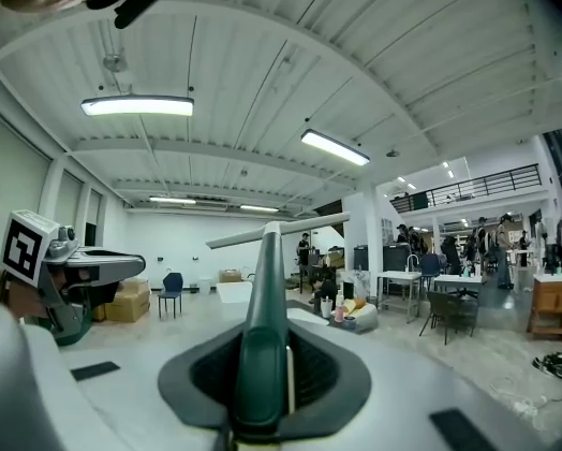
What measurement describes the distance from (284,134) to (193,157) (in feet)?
5.467

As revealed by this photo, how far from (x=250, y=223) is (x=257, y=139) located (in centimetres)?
376.0

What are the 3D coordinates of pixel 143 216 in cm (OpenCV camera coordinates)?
(-444.1, -36.6, 422.6)

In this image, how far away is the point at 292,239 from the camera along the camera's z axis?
20.890 ft

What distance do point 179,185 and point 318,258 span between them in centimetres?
443.6

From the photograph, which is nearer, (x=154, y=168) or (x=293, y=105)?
(x=293, y=105)

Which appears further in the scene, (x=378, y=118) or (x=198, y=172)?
(x=198, y=172)

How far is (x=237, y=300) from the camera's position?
2191 millimetres

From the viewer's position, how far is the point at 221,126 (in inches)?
77.66

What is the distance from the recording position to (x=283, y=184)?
4.099m

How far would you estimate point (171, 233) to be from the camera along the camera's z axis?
4569 mm

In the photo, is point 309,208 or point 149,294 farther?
point 309,208

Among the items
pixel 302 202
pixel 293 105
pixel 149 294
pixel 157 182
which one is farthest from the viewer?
pixel 302 202

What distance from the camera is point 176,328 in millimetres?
2097

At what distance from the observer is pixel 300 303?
1453 millimetres

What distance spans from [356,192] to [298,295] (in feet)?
10.625

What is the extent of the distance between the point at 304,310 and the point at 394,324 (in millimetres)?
2173

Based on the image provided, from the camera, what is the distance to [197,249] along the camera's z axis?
15.977 feet

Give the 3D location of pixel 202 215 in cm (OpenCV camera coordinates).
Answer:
(-265.3, -37.0, 510.8)

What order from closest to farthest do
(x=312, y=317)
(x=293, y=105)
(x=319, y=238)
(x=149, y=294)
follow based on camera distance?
(x=312, y=317), (x=293, y=105), (x=149, y=294), (x=319, y=238)

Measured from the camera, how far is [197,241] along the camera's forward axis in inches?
193.48

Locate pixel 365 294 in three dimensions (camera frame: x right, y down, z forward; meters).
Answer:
(1.798, 1.427, 3.077)

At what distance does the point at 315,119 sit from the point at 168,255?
5272 mm
